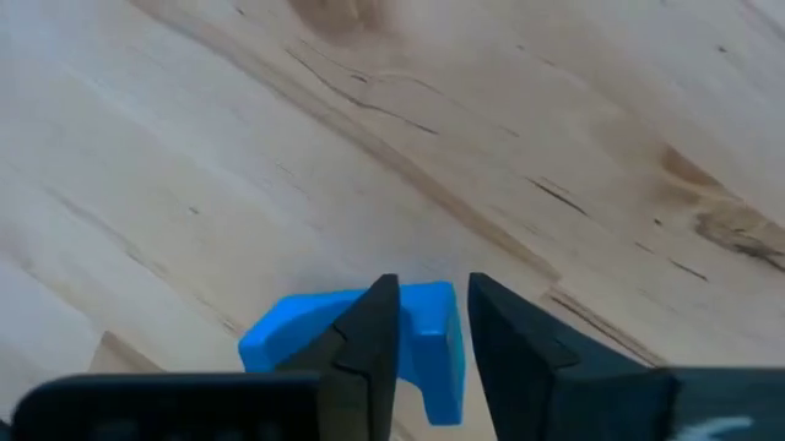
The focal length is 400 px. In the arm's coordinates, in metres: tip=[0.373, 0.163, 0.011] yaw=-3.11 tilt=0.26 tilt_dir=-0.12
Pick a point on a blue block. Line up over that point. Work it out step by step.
Blue block: at (432, 321)
Where the gripper would land: (437, 289)
Offset right in the image ~ 0.000 m
Offset up in the image ~ -0.004 m
Image right, in the arm's axes = (cos(yaw), sin(yaw)) = (cos(-3.11), sin(-3.11)) = (-1.000, -0.032)
Image up, in the arm's axes = (-sin(yaw), cos(yaw)) = (0.032, -1.000)
Move = offset right * image right + offset up * image up = 0.000 * (-1.000, -0.032) + (-0.004) * (0.032, -1.000) = (0.000, 0.004) m
New position = tip + move = (0.373, 0.163) + (0.000, 0.004) = (0.373, 0.167) m
Distance to move = sqrt(0.000**2 + 0.004**2) = 0.004 m
Lined up already (within 0.02 m)? 0.004 < 0.02, so yes
